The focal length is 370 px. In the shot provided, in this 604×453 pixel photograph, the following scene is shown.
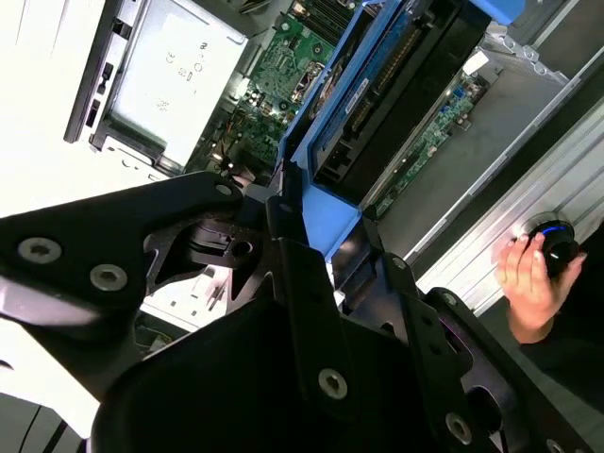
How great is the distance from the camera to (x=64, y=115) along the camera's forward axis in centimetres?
31.5

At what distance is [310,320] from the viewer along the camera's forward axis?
0.246ft

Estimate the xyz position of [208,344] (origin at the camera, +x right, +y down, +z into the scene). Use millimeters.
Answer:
(-17, 22, 68)

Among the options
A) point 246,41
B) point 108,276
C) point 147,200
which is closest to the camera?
point 108,276

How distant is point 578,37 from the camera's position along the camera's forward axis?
0.33m

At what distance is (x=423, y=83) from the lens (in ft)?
0.41

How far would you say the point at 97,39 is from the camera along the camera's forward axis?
28.5cm

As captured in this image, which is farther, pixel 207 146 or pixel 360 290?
pixel 207 146

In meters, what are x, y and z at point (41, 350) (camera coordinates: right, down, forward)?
(-0.043, 0.021, 0.061)

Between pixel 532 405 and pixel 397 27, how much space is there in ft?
0.39

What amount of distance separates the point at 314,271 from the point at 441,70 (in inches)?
3.32

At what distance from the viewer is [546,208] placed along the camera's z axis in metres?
0.53

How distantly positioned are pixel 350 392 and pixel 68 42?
13.19 inches

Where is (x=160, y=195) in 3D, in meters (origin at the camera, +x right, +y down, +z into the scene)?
(-0.035, -0.007, 0.092)

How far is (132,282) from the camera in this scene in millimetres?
68

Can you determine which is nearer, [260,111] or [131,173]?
[131,173]

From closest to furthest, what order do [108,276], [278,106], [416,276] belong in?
[108,276] < [416,276] < [278,106]

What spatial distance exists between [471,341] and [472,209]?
269mm

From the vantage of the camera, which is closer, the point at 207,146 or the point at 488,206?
the point at 488,206

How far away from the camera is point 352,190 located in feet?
0.47

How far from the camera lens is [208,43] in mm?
295

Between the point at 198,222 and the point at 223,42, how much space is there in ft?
0.80

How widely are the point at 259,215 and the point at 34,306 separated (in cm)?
6.3
